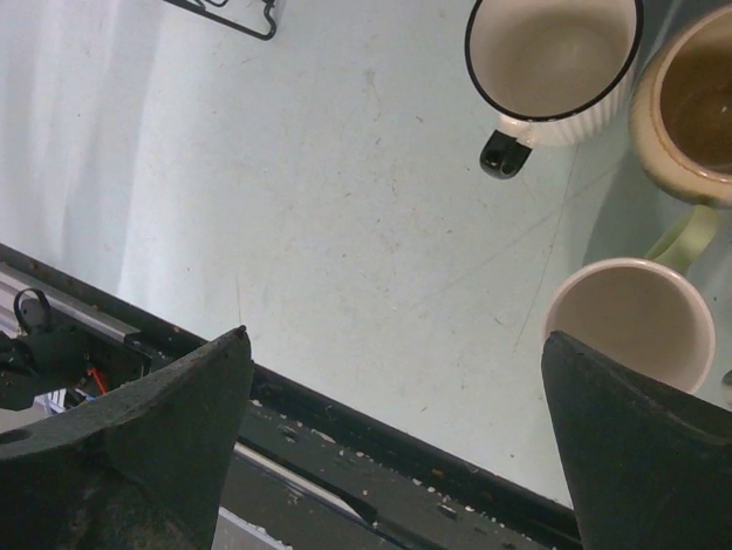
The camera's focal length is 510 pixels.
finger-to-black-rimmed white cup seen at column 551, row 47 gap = 27.5 cm
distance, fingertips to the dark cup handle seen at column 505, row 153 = 17.0 cm
